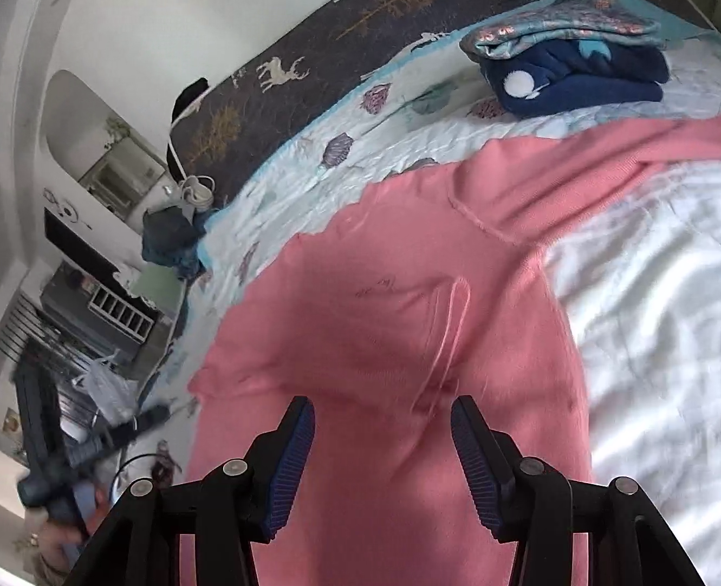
<question>What is the distance between the camera and the spot at pixel x=321, y=572 in mm?</question>
<answer>137 millimetres</answer>
<question>depth check: the spot at pixel x=567, y=237 vs the spot at pixel x=621, y=106, which is farther</question>
<answer>the spot at pixel x=621, y=106</answer>
<question>need distance the spot at pixel x=621, y=106 to the spot at pixel x=410, y=518
Give it in mm.</question>
<answer>381 millimetres</answer>
<question>How far from the camera would you say the spot at pixel x=510, y=401 is in mm?</question>
<answer>138 millimetres</answer>
